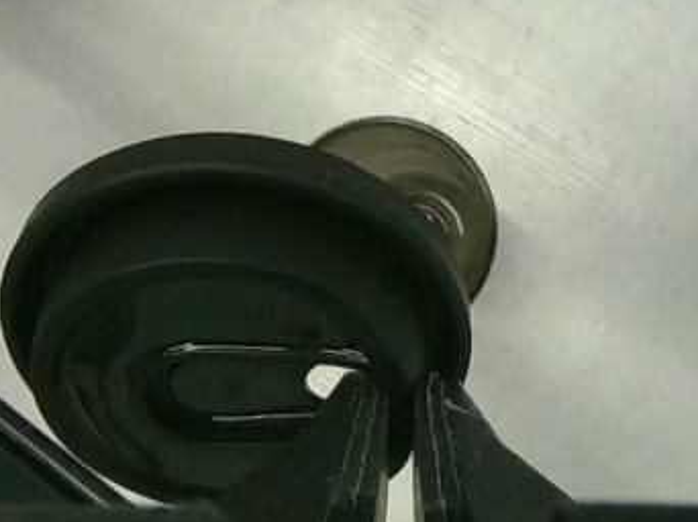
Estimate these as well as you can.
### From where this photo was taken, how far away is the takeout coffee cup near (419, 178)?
Approximately 292 millimetres.

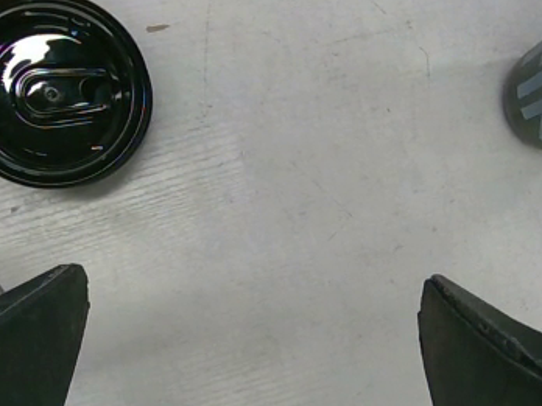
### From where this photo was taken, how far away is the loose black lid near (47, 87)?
Approximately 285 millimetres.

